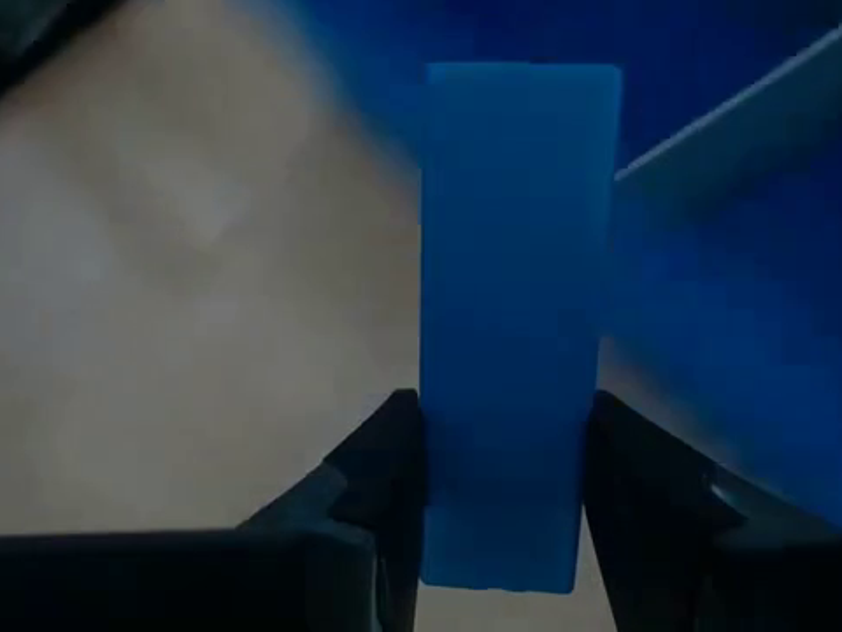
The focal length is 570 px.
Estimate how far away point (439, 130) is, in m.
0.084
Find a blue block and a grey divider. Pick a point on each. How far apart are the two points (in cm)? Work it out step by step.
Blue block: at (521, 116), depth ~ 8.2 cm
Grey divider: at (728, 129), depth ~ 19.2 cm
Difference across the image ~ 9.1 cm
Depth difference = 19.2 - 8.2 = 11.0 cm
Distance = sqrt(difference across the image**2 + depth difference**2) = sqrt(9.1**2 + 11.0**2) = 14.3 cm
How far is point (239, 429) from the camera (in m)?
0.361
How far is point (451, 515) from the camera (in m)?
0.096
